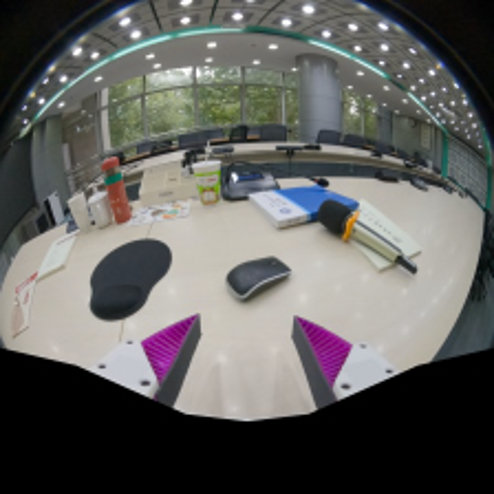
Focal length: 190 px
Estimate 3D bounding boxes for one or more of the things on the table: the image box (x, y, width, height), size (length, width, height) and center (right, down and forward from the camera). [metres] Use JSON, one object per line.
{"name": "black computer mouse", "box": [227, 256, 64, 44], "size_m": [0.098, 0.053, 0.028], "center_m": [0.019, 0.052, 0.310]}

